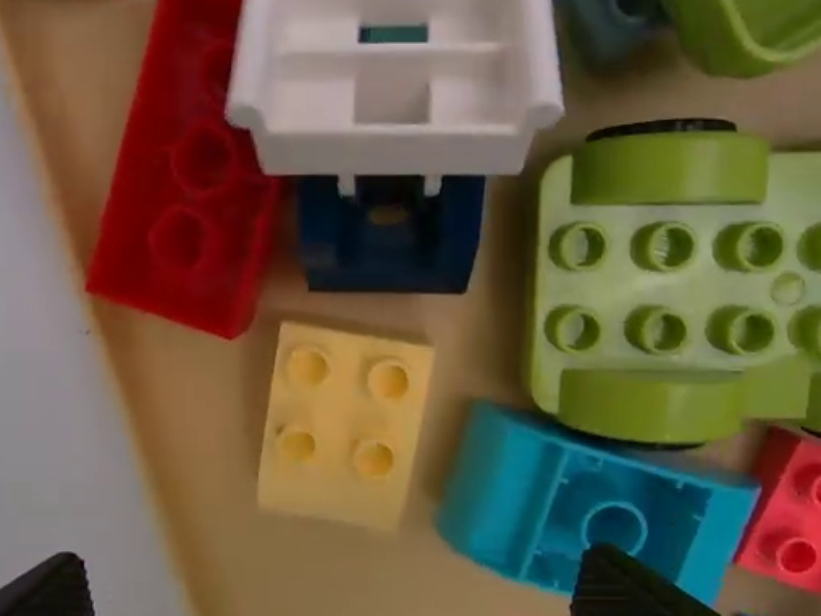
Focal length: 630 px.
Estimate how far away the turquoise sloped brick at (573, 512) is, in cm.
12.2
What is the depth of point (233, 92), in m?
0.081
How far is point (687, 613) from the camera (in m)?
0.070
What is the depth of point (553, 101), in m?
0.076
